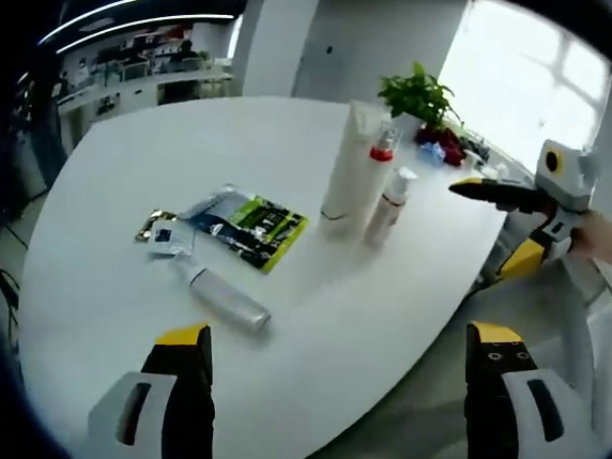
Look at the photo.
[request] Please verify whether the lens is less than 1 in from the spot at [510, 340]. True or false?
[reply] False
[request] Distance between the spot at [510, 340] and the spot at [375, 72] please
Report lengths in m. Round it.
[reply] Approx. 2.93 m
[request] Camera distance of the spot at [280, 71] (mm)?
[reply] Approx. 2284 mm
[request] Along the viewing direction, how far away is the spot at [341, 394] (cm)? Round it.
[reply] Approx. 17 cm
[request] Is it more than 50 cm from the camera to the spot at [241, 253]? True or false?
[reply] False
